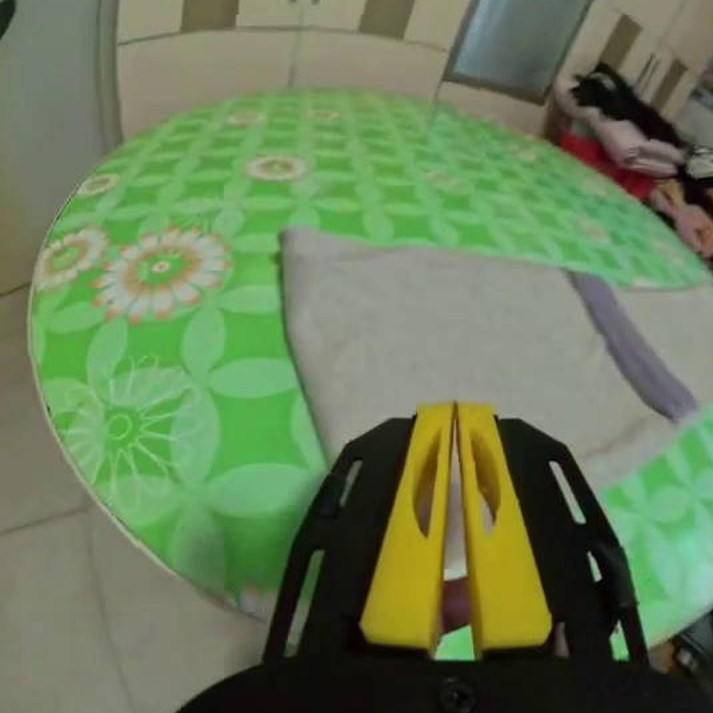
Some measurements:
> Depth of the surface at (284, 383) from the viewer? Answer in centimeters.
25.0 cm
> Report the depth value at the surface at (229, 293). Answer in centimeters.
29.9 cm
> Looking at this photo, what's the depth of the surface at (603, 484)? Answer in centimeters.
21.9 cm
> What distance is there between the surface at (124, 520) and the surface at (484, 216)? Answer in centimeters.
48.5 cm
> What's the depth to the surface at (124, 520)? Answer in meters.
0.180 m
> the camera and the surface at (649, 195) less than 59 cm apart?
no
